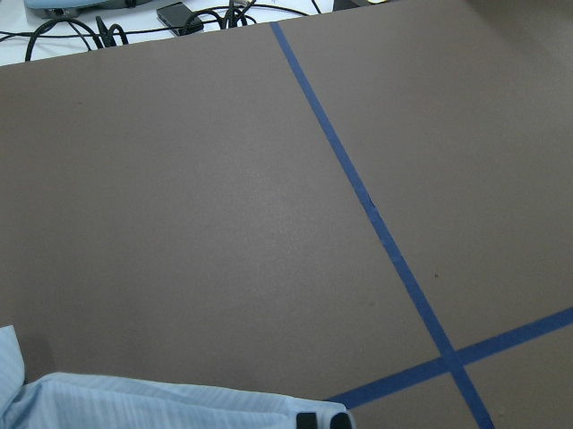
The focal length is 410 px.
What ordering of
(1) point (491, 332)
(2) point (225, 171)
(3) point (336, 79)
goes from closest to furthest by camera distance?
(1) point (491, 332), (2) point (225, 171), (3) point (336, 79)

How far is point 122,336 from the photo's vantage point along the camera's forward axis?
271mm

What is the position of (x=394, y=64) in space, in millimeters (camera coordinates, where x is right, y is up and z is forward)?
(114, 159, 443)

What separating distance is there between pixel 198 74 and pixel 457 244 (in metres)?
0.296

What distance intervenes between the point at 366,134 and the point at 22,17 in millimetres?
605

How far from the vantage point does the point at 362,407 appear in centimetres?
25.2

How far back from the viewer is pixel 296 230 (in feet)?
1.058

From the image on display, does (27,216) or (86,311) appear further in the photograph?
(27,216)

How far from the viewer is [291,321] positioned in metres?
0.281

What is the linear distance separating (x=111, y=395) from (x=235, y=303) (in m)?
0.093

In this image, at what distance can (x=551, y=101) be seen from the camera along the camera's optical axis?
41.9 centimetres

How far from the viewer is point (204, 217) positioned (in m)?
0.326

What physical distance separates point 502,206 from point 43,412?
358 millimetres

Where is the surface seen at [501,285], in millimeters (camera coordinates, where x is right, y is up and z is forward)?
(156, -53, 301)

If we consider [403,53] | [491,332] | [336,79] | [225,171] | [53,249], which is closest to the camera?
[491,332]

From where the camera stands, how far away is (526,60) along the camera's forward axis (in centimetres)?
45.6

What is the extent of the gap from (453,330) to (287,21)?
0.380m

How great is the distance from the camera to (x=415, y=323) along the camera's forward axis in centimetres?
28.3

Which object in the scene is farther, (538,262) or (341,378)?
(538,262)

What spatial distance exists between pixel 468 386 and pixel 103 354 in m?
0.233

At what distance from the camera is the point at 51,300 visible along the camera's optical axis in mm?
283

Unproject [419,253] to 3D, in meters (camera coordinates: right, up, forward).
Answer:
(0.100, -0.031, 0.314)

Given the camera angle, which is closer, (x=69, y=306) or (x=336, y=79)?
(x=69, y=306)
